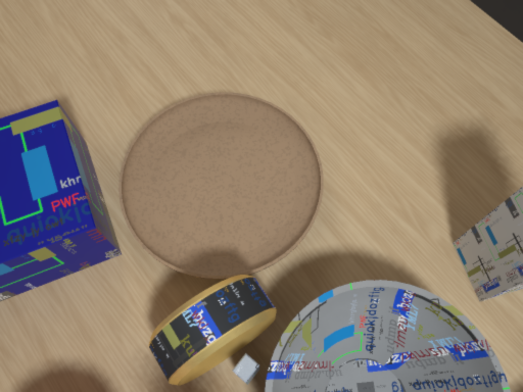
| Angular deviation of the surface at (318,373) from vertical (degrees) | 38 |
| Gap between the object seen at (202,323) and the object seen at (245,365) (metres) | 0.01 |
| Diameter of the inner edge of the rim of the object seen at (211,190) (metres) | 0.17 |
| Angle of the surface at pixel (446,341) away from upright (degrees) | 28 |
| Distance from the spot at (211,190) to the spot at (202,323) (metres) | 0.15 |
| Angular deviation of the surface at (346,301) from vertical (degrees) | 23 |
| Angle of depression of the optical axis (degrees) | 67 |
